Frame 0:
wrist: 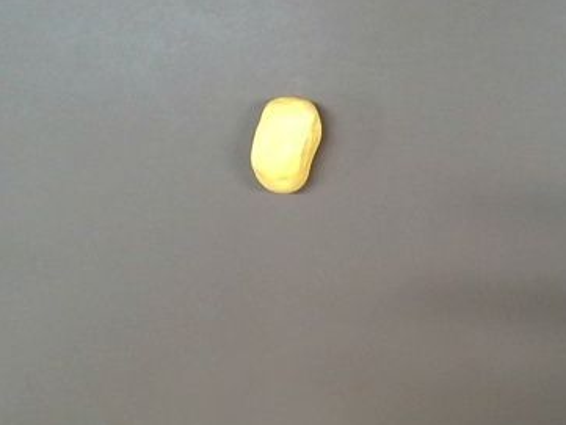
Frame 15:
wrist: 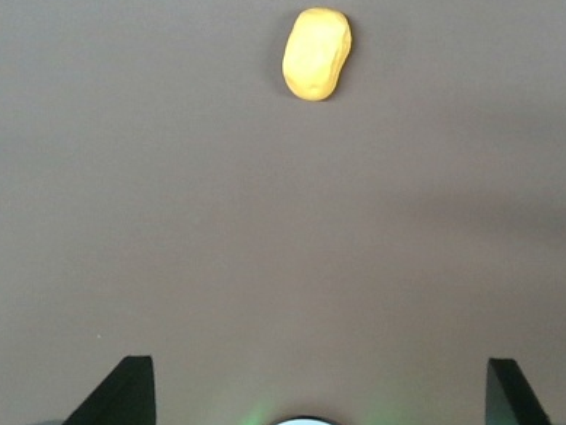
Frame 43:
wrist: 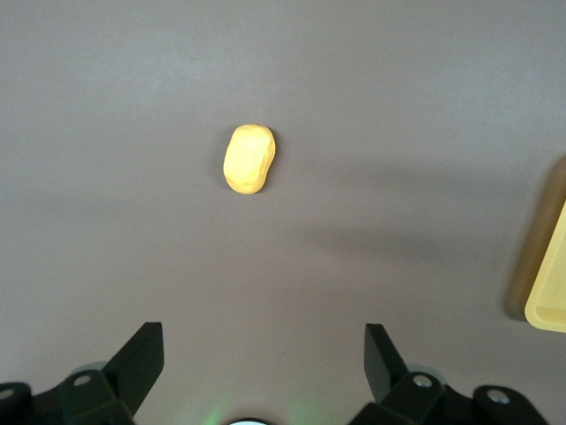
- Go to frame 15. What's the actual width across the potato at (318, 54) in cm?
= 6.1
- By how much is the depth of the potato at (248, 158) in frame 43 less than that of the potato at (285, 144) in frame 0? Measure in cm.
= 13.5
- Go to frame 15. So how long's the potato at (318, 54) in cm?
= 9.7
